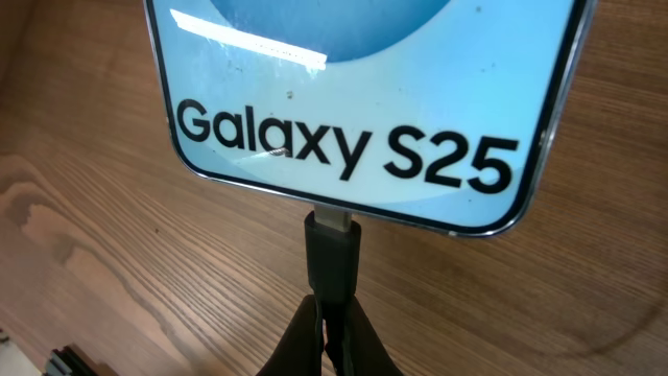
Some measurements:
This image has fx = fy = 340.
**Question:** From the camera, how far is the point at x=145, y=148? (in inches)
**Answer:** The depth is 17.8 inches.

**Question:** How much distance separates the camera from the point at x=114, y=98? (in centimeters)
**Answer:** 49.0 centimeters or so.

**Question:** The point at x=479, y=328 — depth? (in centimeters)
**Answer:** 28.1 centimeters.

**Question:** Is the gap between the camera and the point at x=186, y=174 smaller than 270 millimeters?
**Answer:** No.

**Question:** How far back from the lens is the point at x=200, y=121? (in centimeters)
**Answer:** 6.8 centimeters from the camera.

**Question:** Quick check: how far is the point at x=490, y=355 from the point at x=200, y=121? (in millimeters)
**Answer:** Roughly 301 millimeters.

